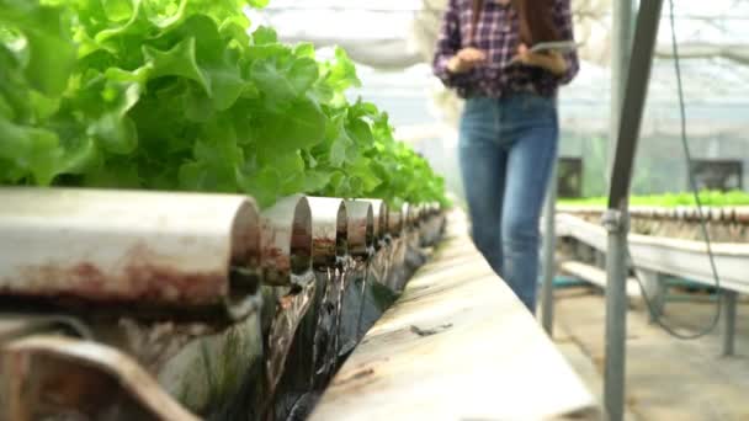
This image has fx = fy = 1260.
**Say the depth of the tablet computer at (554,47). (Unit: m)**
Around 4.856 metres.

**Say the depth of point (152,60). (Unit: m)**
Around 2.937 metres.

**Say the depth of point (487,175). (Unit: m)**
Around 5.144 metres.

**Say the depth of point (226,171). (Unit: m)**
Around 3.047 metres.

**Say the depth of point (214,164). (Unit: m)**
Around 3.047 metres.

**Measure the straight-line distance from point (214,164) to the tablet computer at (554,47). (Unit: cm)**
Around 217.0 centimetres.

